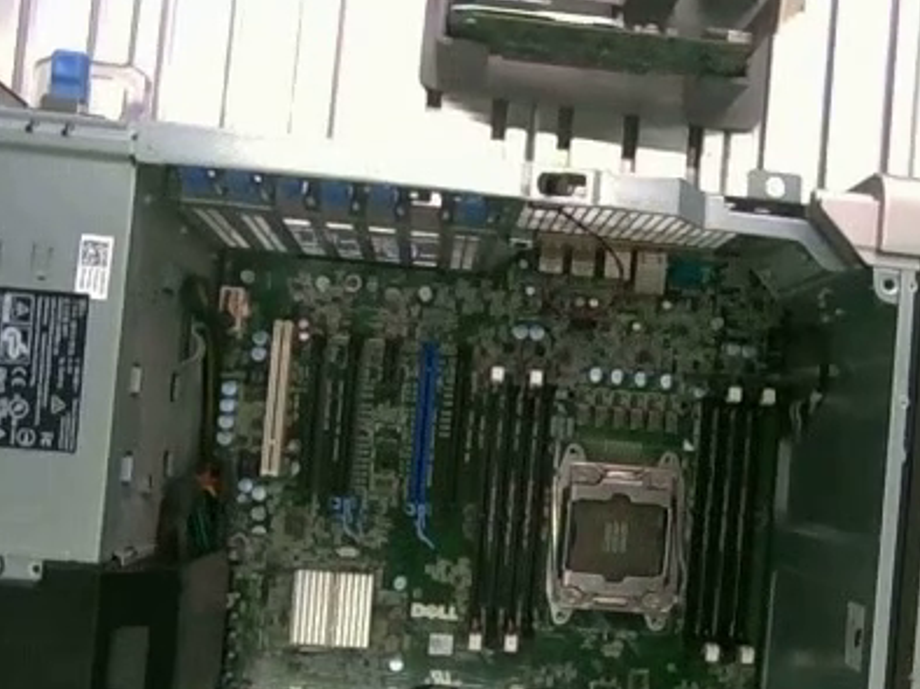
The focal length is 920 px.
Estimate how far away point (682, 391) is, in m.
0.535
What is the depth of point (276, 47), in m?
0.541
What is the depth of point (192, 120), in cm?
53.5
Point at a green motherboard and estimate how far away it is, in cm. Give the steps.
Position in the image: (503, 479)
Edge pixels: (234, 504), (767, 515)
Size in pixels = sqrt((767 - 234)^2 + (515 - 504)^2) = 533 px
Actual size ≈ 30.5 cm
Depth = focal length * actual size / size in pixels = 920 * 30.5 / 533 = 52.6 cm
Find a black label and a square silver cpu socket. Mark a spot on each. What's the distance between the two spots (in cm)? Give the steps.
Black label: at (19, 349), depth ≈ 36.6 cm
Square silver cpu socket: at (617, 512), depth ≈ 52.9 cm
Gap across the image ≈ 27.2 cm
Depth gap = 52.9 - 36.6 = 16.3 cm
Straight-line distance = sqrt(gap across the image^2 + depth gap^2) = sqrt(27.2^2 + 16.3^2) = 31.7 cm
